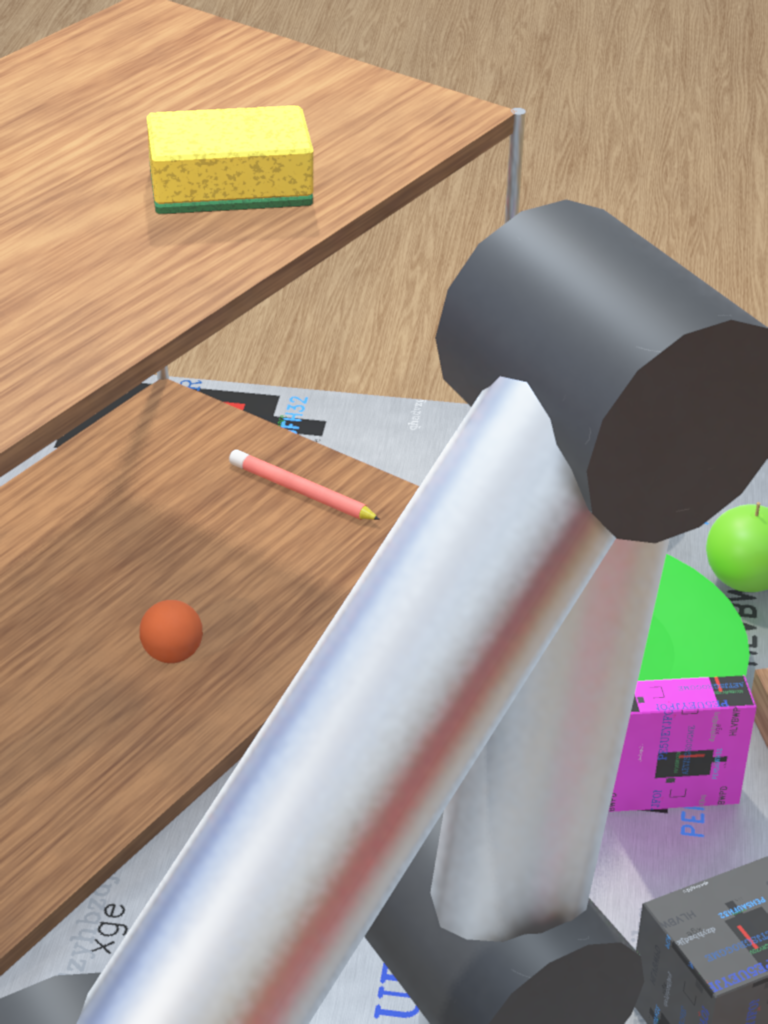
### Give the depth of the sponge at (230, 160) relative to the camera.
Approx. 3.5 feet

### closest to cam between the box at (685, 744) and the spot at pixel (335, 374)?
The box at (685, 744)

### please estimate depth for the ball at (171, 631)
Approx. 4.1 feet

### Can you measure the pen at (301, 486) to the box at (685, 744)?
Approx. 1.2 feet

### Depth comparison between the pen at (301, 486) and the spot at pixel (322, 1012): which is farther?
The pen at (301, 486)

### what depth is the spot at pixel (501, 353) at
Approx. 2.3 feet

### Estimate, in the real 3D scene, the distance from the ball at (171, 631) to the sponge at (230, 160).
Approx. 1.0 feet

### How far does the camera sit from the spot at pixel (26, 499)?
Approx. 4.6 feet

